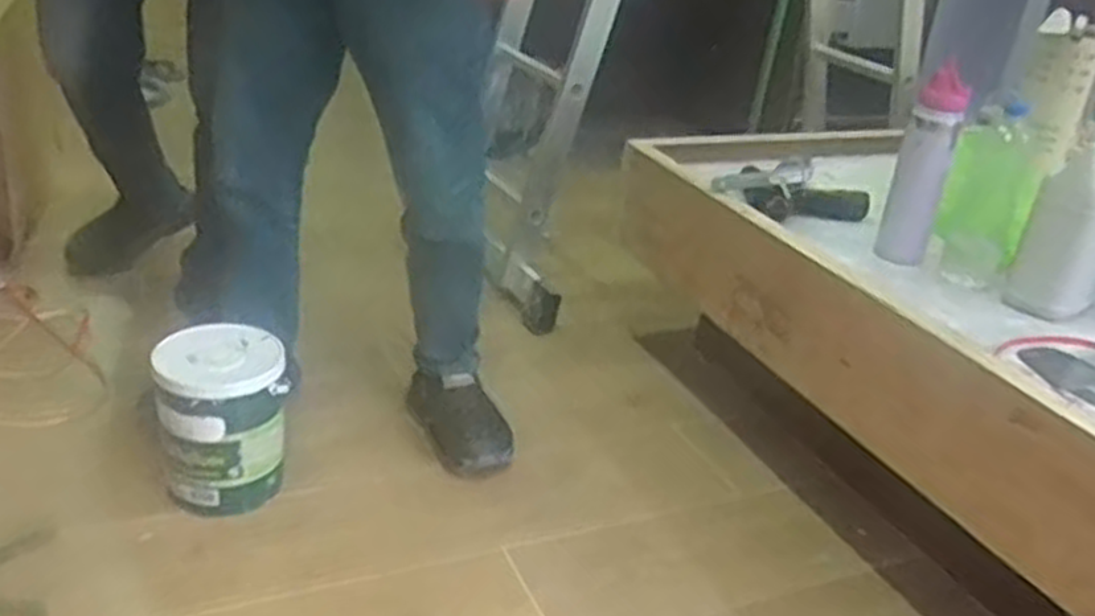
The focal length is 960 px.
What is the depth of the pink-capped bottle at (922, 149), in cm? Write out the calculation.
Endpoints: (951, 58), (892, 263)
Real size ~ 31.4 cm
Size in pixels = sqrt((951 - 892)**2 + (263 - 58)**2) = 213 px
Distance = focal length * real size / size in pixels = 960 * 31.4 / 213 = 141.5 cm
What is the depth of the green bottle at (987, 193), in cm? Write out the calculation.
Endpoints: (1016, 99), (962, 286)
Real size ~ 28.3 cm
Size in pixels = sqrt((1016 - 962)**2 + (286 - 99)**2) = 195 px
Distance = focal length * real size / size in pixels = 960 * 28.3 / 195 = 139.3 cm
